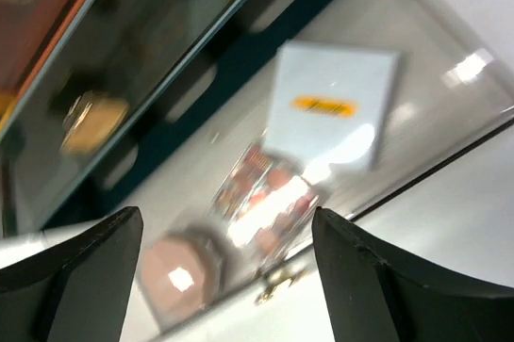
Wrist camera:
Operator: Sweeping across the picture rightward, which of the white-lidded palette or the pink compact gets touched first?
Robot: the pink compact
Operator: If the white-lidded palette and the pink compact exchange spots in this image, where does the pink compact sit relative to the white-lidded palette, right or left?
Robot: right
